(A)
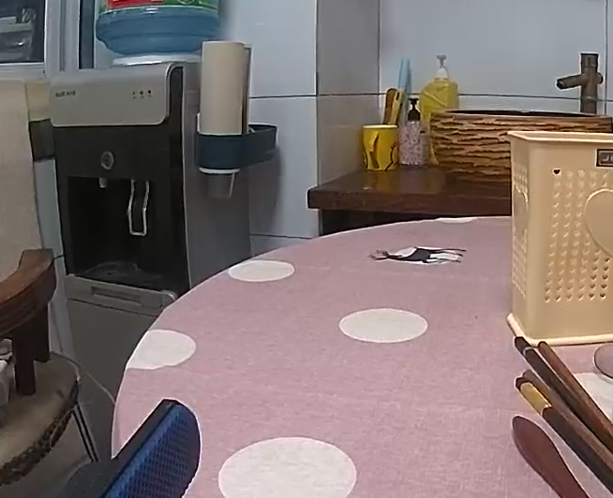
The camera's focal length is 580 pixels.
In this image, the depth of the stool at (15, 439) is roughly 510 millimeters.
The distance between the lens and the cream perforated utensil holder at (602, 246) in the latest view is 369 millimeters.
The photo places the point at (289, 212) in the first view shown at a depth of 1223 millimeters.
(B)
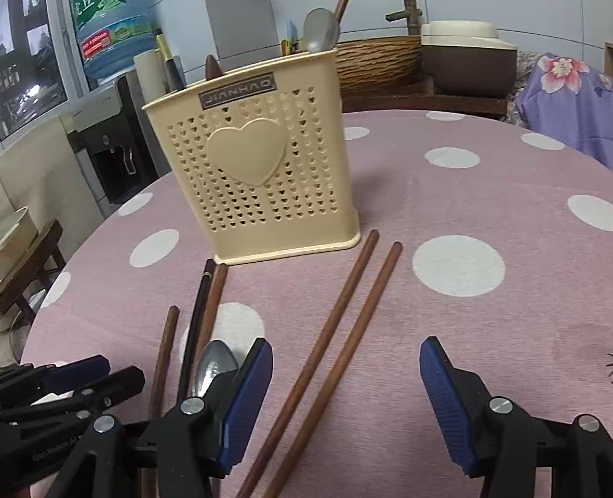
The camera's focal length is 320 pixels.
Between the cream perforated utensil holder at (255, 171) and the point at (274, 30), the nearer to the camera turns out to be the cream perforated utensil holder at (255, 171).
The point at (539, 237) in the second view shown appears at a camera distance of 216 millimeters.
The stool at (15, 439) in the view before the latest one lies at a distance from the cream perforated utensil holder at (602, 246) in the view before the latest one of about 565 millimeters.
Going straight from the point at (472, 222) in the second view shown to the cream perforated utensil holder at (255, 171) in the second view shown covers 186 millimeters.
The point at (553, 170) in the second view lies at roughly 293 millimeters from the camera.
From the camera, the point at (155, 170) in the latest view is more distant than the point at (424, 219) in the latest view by 619 millimeters.
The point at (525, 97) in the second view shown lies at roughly 541 millimeters from the camera.
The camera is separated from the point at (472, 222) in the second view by 252 millimeters.
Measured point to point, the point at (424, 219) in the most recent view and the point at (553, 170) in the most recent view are 204 millimeters apart.
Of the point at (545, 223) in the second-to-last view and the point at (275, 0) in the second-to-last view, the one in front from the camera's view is the point at (545, 223) in the second-to-last view.
